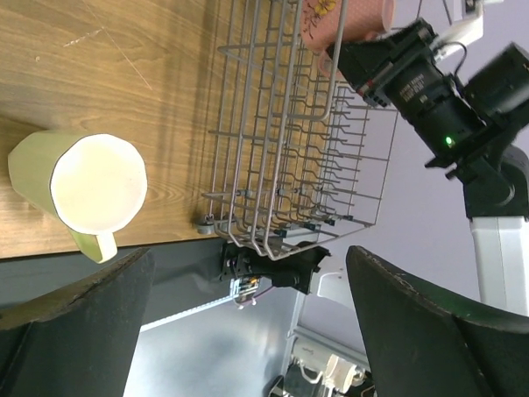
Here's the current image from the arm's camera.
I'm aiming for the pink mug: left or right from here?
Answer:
right
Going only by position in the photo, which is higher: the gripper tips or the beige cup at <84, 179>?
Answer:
the beige cup at <84, 179>
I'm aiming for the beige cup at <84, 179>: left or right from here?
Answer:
left
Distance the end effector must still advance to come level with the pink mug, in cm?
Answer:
35.2
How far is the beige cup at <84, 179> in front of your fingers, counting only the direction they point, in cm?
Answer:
13.6
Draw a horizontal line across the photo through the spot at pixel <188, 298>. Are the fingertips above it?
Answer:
yes
